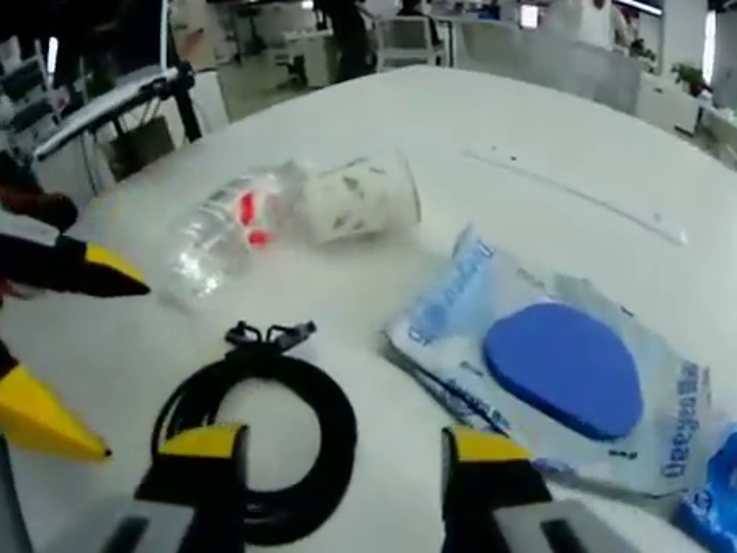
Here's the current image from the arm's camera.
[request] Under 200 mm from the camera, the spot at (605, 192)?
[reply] Nope.
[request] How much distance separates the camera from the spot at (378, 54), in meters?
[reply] 2.534
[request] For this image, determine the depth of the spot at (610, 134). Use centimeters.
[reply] 48.0
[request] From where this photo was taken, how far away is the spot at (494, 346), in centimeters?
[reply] 18.5
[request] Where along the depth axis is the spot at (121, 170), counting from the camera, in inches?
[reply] 57.3
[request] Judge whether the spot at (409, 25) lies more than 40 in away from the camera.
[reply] Yep.
